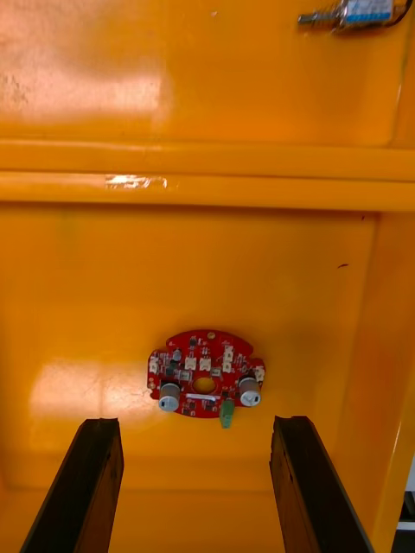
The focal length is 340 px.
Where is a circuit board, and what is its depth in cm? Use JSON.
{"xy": [224, 361], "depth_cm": 25.4}
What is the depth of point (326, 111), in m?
0.222
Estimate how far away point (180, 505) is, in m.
0.302
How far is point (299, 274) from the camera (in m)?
0.252
